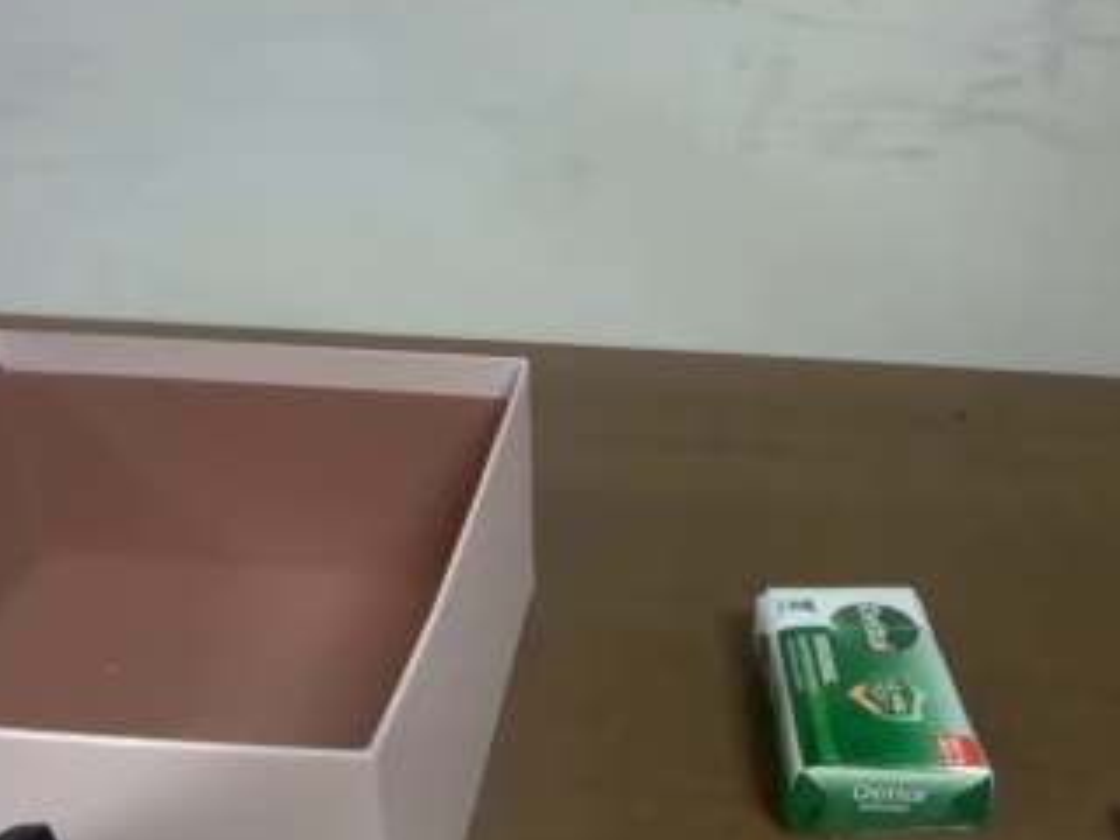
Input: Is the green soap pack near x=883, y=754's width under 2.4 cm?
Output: Nope
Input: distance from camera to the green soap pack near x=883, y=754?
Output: Close to 0.315 m.
